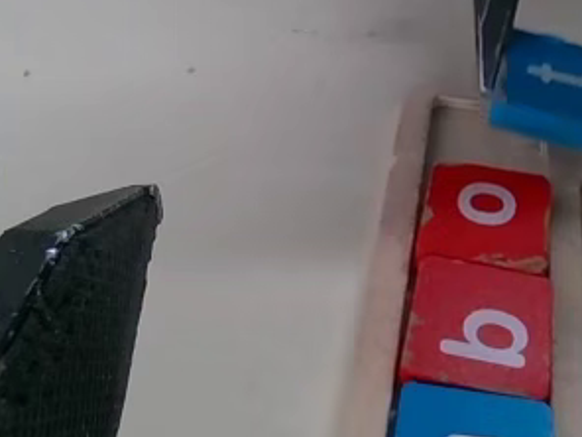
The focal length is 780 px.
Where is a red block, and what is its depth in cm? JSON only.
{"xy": [478, 323], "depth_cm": 16.6}
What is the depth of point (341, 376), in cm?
16.5
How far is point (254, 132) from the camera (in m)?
0.22
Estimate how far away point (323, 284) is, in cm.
18.2
